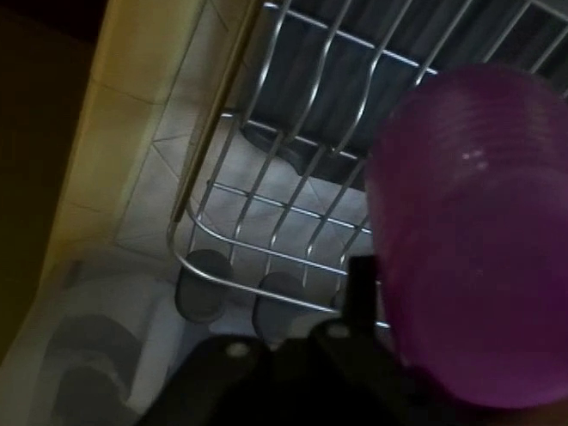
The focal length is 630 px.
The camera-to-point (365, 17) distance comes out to 371 mm.
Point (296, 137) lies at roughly 443 mm from the camera.
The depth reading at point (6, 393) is 541 mm.
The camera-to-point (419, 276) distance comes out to 133 mm.
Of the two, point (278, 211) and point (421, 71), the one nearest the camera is point (421, 71).
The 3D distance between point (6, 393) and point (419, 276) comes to 495 mm.
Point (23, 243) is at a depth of 1245 mm.
